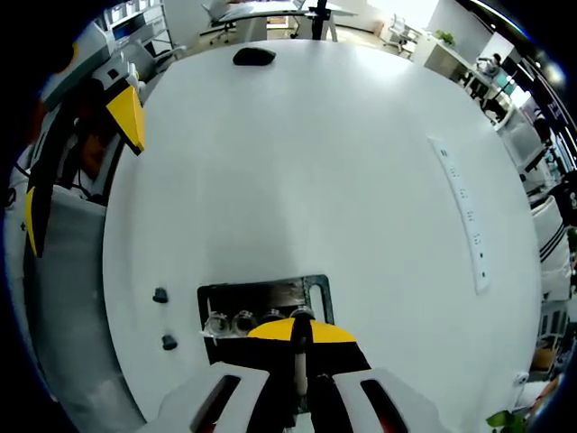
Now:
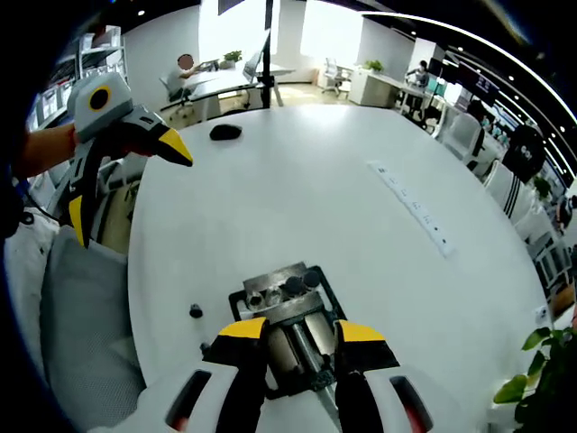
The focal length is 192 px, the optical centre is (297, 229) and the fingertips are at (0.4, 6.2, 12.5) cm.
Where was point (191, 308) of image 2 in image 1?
[155, 293]
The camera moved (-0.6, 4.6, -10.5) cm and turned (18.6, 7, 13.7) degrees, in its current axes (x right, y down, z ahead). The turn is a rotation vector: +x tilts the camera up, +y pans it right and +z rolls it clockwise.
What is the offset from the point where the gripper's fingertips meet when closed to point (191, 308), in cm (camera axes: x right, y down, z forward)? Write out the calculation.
Same point in image 1: (155, 293)
Lens distortion: too large to triangulate
Estimated depth ~ 20.7 cm
Right of the camera ~ -13.8 cm
Down from the camera ~ 10.3 cm
From the fingertips = (right, down, depth) - fingertips = (-13.8, 10.3, 20.7) - (0.4, 6.2, 12.5) = (-14.2, 4.1, 8.2) cm
If I closed now, would that point be between the fingertips? no
